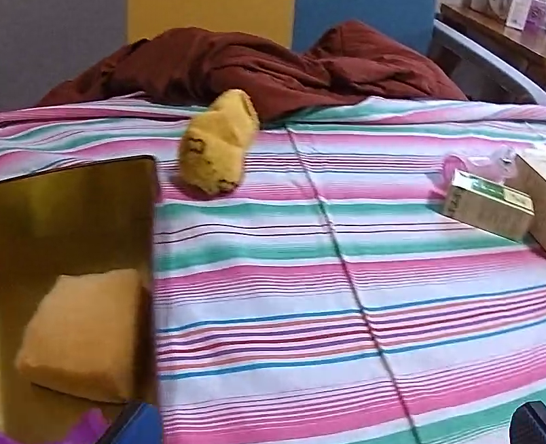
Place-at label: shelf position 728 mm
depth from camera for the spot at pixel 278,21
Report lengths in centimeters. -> 89cm
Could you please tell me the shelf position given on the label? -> 728 mm
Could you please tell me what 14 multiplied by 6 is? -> 84
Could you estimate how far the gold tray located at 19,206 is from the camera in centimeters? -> 26cm
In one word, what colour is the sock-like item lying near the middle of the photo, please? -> Yellow
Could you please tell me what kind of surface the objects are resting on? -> A striped cloth
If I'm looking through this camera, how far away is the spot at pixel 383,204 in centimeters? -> 32cm
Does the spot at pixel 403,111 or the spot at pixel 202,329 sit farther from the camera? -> the spot at pixel 403,111
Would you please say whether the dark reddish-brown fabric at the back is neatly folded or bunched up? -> Bunched up
